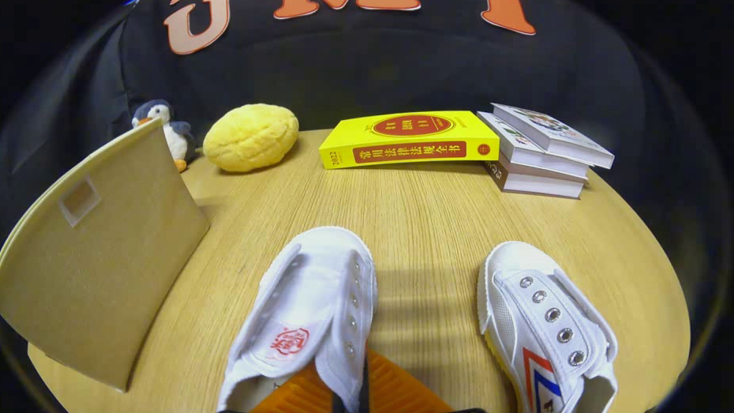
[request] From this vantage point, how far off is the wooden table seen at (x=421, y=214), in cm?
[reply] roughly 30.0 centimeters
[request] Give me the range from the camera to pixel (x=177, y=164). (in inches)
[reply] roughly 18.3 inches
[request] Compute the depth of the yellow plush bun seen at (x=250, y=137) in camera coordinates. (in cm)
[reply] roughly 37.1 centimeters
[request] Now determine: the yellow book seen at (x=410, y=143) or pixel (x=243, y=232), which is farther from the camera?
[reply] the yellow book seen at (x=410, y=143)
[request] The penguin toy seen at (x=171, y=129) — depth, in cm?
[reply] roughly 45.5 centimeters
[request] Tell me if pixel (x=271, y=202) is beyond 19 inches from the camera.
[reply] no
